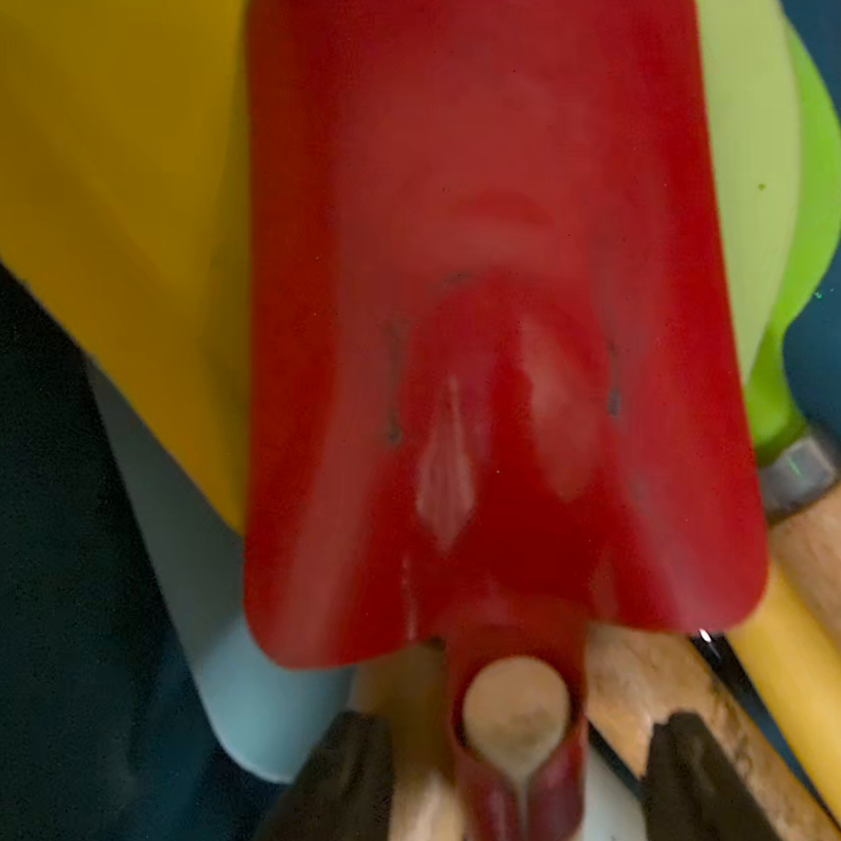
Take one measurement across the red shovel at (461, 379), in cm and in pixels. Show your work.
True size: about 6.1 cm
Edges: (254, 379), (738, 379)
Apparent size = 738 - 254 = 484 px
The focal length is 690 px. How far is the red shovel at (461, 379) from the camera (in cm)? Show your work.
Depth = focal length * true size / apparent size = 690 * 6.1 / 484 = 8.7 cm
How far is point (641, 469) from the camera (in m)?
0.083
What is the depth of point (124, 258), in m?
0.089
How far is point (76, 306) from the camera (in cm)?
8.4
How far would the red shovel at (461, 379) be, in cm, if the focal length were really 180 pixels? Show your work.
Depth = focal length * true size / apparent size = 180 * 6.1 / 484 = 2.3 cm
